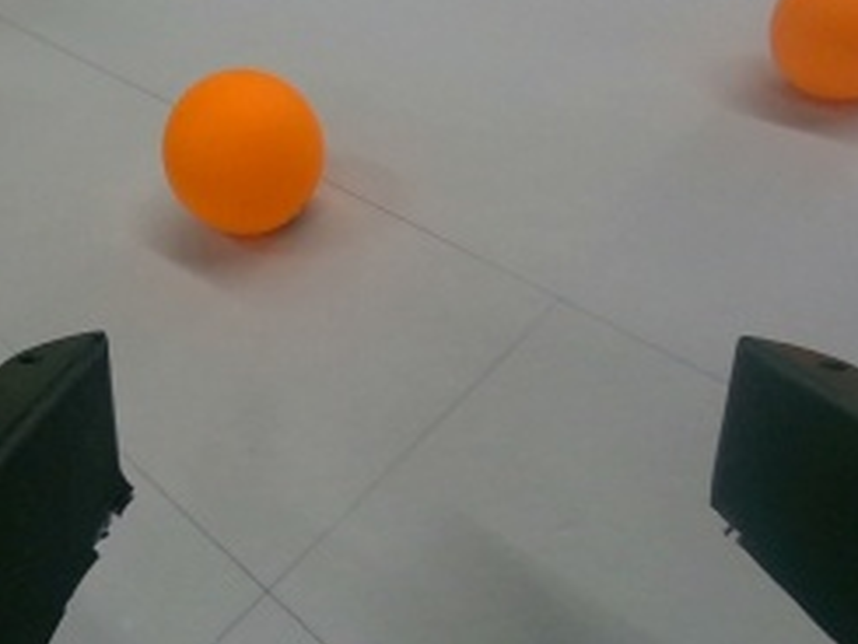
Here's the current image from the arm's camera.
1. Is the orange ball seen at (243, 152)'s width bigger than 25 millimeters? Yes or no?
yes
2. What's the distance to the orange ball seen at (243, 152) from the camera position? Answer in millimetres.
about 175 millimeters
